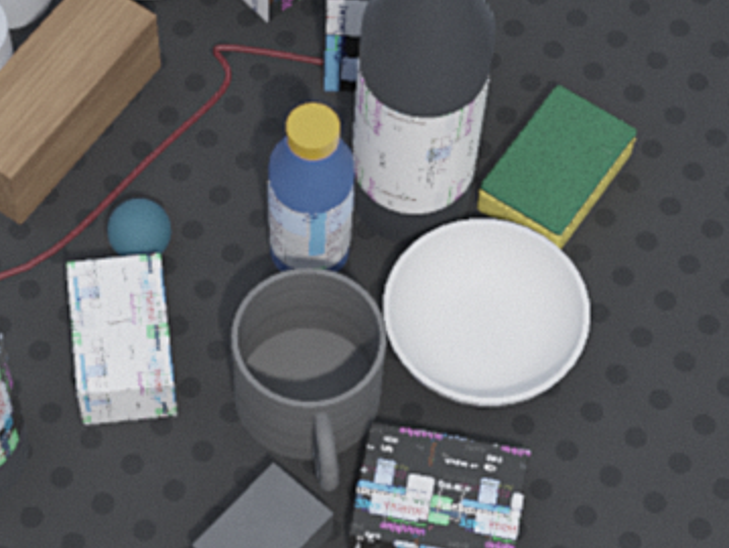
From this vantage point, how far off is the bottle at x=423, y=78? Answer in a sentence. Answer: Along the camera's viewing axis, the bottle at x=423, y=78 is 120 cm out.
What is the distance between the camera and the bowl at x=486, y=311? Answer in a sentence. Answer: The depth of the bowl at x=486, y=311 is 135 cm.
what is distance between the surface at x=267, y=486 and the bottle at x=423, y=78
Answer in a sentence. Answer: Measured in 3D, the distance from the surface at x=267, y=486 to the bottle at x=423, y=78 is 25 cm.
